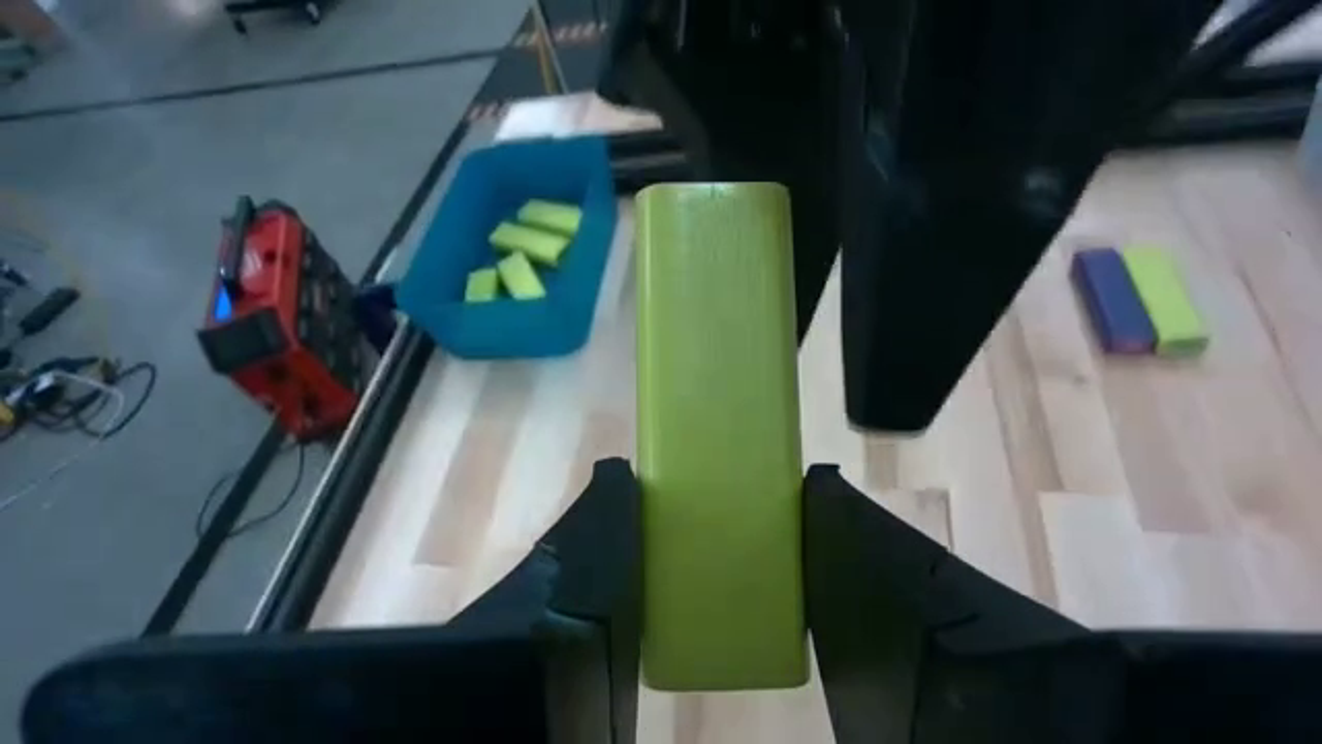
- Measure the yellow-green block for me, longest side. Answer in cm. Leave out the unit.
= 7.6
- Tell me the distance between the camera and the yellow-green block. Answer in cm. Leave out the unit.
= 10.0
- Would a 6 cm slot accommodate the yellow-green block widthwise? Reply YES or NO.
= YES
